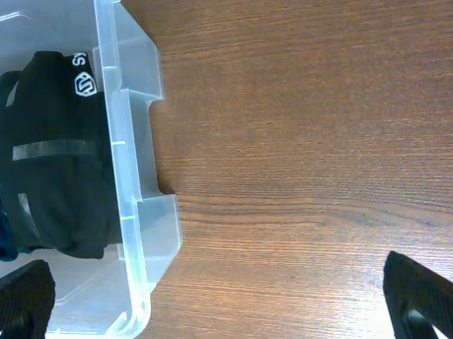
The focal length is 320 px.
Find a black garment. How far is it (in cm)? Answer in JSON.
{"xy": [52, 141], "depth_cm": 27.6}
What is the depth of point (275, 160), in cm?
32.3
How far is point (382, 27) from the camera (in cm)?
29.6
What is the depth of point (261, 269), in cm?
33.0
